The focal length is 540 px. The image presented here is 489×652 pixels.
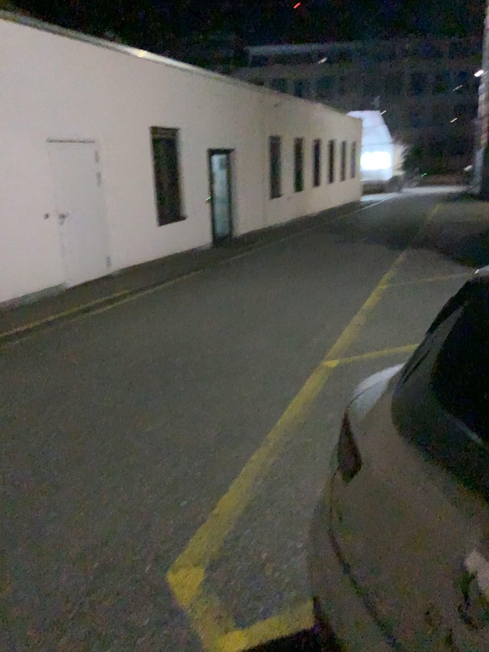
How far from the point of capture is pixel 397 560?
3.25ft

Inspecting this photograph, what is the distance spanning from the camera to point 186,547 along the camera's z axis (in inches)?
92.9

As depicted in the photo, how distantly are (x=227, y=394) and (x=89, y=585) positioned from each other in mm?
2051

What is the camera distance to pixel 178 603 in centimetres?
204

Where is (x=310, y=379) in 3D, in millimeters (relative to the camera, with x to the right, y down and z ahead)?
(536, 483, 4336)

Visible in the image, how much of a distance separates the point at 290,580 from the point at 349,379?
2285mm

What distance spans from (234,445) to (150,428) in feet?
2.01

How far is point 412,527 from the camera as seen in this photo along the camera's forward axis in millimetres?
955

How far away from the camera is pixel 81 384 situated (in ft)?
14.3

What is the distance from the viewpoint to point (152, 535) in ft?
8.04

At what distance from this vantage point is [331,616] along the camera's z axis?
117 centimetres

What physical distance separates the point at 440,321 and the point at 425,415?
288mm

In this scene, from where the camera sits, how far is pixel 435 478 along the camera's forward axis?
3.27 feet

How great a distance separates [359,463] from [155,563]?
56.4 inches

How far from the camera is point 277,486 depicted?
9.25 feet

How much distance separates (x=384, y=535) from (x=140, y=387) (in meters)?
3.42

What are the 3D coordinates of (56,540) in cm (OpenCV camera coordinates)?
(-84, 99, 244)

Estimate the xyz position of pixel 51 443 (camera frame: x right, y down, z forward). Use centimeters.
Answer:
(-119, 77, 336)
